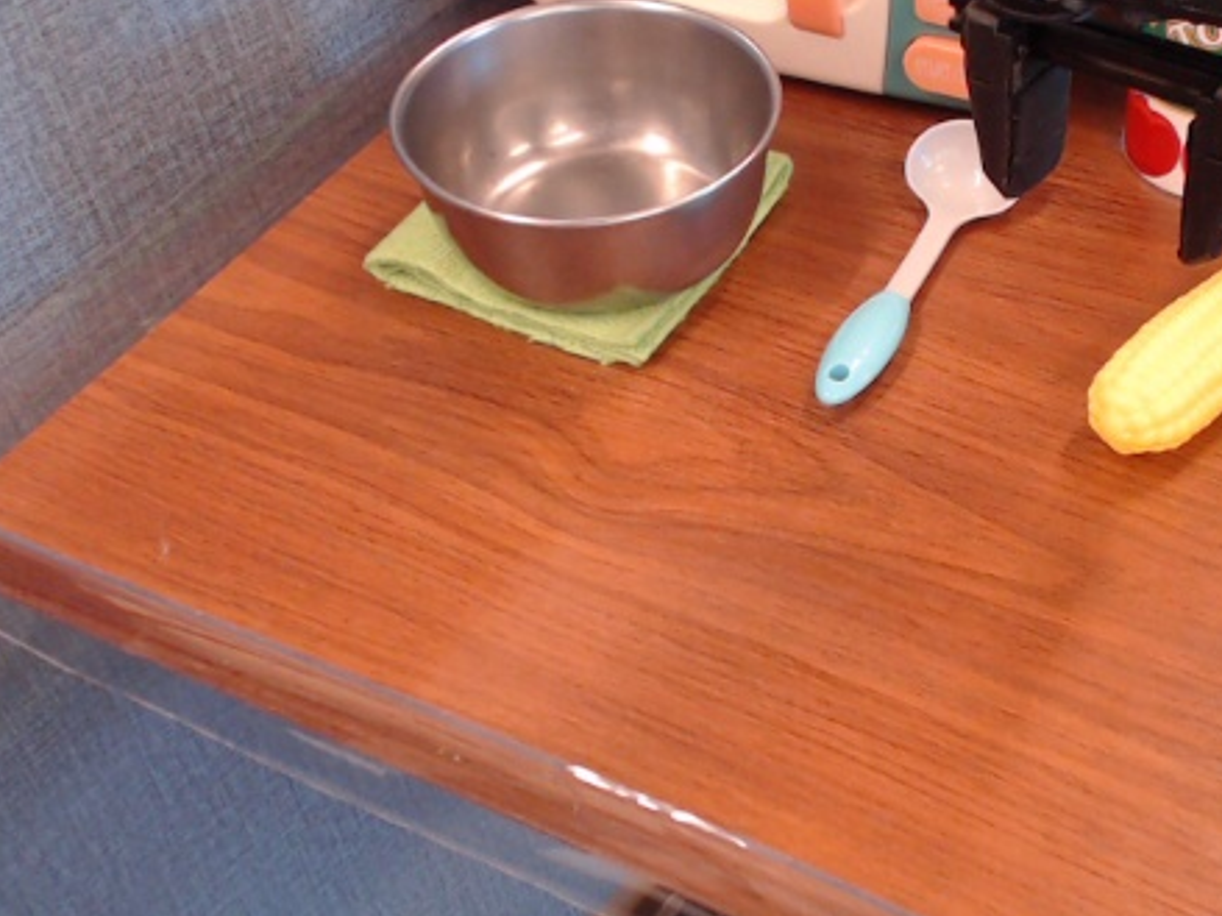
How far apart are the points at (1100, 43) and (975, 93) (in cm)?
3.6
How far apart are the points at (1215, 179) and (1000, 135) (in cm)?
6.0
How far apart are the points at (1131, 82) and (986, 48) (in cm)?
3.6
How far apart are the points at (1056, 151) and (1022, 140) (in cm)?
2.0
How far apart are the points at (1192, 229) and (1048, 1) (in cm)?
6.7
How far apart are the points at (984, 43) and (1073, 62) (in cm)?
2.2
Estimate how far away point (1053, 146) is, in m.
0.443
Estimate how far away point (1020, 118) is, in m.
0.422
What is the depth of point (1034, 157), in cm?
43.7
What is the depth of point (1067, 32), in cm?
40.2
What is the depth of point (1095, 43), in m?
0.399
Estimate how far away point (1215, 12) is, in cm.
37.0
